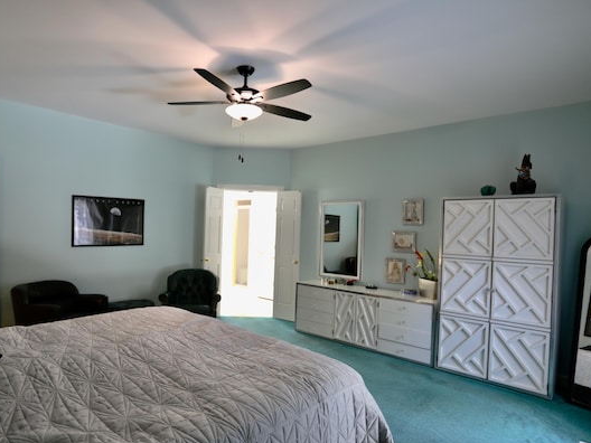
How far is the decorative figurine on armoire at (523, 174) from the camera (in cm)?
347.3
